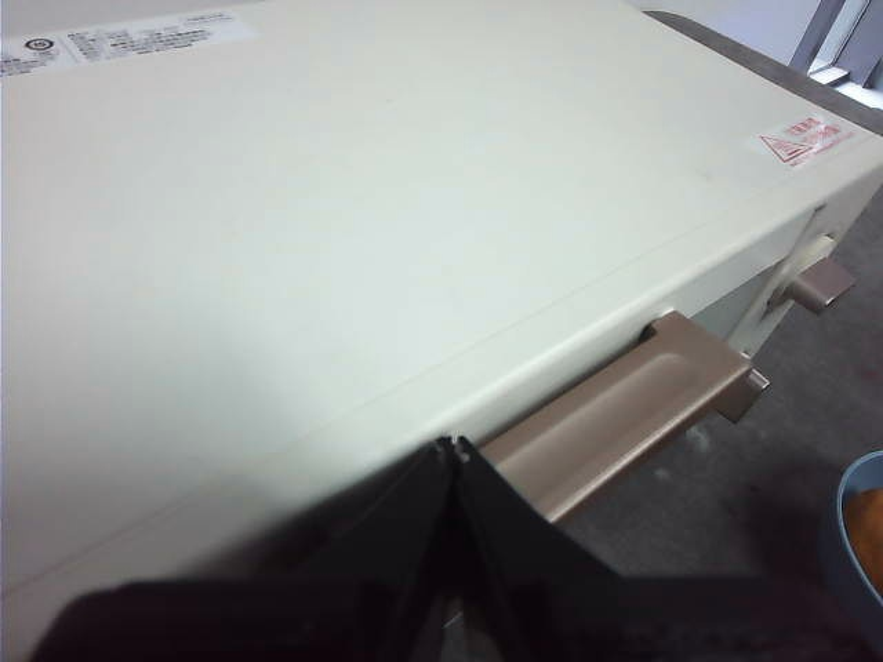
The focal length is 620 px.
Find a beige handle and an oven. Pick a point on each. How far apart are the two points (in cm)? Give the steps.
Beige handle: pixel (621, 415), depth: about 16.3 cm
Oven: pixel (346, 207), depth: about 18.8 cm
Difference across the image: about 9.6 cm
Depth difference = 18.8 - 16.3 = 2.5 cm
Distance = sqrt(difference across the image^2 + depth difference^2) = sqrt(9.6^2 + 2.5^2) = 9.9 cm
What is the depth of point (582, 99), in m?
0.253
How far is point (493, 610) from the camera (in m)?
0.081
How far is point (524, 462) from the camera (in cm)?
15.0
